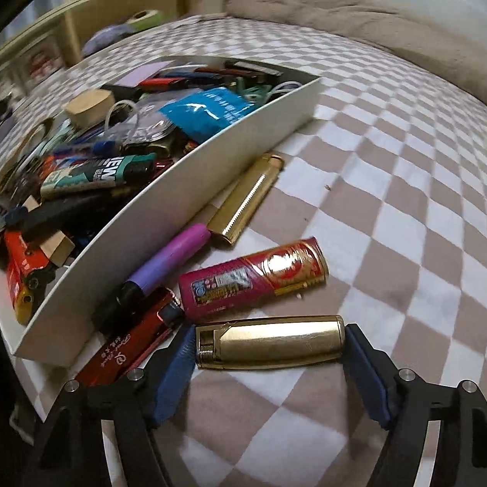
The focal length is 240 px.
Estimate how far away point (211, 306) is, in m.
0.113
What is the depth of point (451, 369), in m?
0.106
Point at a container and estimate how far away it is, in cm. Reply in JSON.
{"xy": [176, 193], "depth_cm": 11.6}
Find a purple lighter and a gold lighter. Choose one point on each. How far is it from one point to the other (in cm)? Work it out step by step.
Purple lighter: pixel (167, 262), depth ≈ 11.9 cm
Gold lighter: pixel (271, 341), depth ≈ 10.4 cm
Gap in the image plane ≈ 6.6 cm
Depth gap = 11.9 - 10.4 = 1.5 cm
Distance = sqrt(gap in the image plane^2 + depth gap^2) = sqrt(6.6^2 + 1.5^2) = 6.8 cm
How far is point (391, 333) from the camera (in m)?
0.118
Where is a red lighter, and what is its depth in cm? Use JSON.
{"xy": [130, 347], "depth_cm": 9.9}
